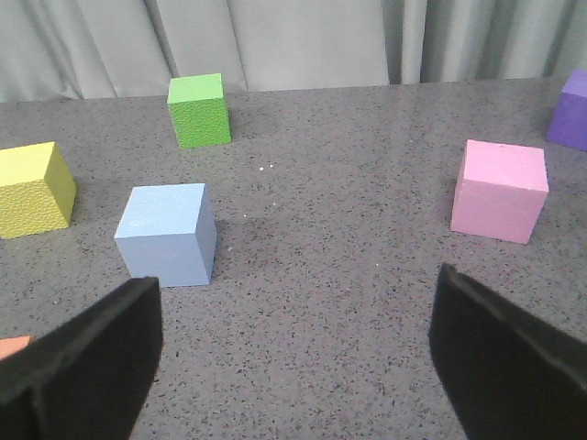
Question: To wedge a folded napkin into the gap between the purple textured cube at pixel <567, 130> and the blue block at pixel <166, 233>, which side of the blue block at pixel <166, 233> should it go against, from the camera's view: left or right?
Answer: Right

Question: If this photo were rotated 90 degrees counterclockwise, would the green textured cube at pixel <196, 103> be below or above the purple textured cube at pixel <567, 130>?
Answer: Below

Question: Tearing strips off a print of this image starting at its top, which of the yellow cube at pixel <38, 187> or the green textured cube at pixel <196, 103> is torn away first?
Answer: The green textured cube

Question: Seen from the camera, does reaching the green textured cube at pixel <196, 103> from its right put the hand between the yellow cube at pixel <38, 187> and the green textured cube at pixel <196, 103>?
Answer: No

Question: Would the blue block at pixel <166, 233> be left of centre in a horizontally flipped copy of this image?
Answer: No

Question: Scanning the photo from its right edge to its left, does the centre come after or before the yellow cube at pixel <38, 187>?
Answer: Before

